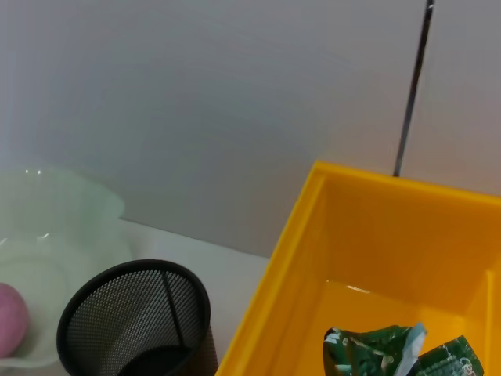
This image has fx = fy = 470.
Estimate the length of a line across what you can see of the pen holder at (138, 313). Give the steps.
Real span: about 8.0 cm
Edge pixels: (61, 317), (210, 317)
Span in the image = 210 - 61 = 149 px
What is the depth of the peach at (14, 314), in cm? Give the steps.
Real span: about 4.2 cm
Edge pixels: (14, 289), (14, 349)
Span in the image = 349 - 289 = 60 px
Distance = focal length * real span / span in the image = 470 * 4.2 / 60 = 32.9 cm
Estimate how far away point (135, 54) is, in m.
0.32
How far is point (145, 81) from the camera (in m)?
0.33
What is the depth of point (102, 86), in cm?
35.1
